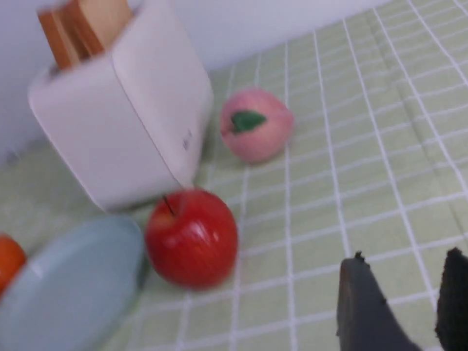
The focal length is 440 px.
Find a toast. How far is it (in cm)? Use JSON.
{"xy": [68, 49], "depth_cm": 44.0}
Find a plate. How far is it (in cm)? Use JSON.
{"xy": [68, 295], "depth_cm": 46.6}
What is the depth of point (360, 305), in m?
0.090
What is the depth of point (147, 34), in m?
0.470
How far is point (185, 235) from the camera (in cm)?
34.2
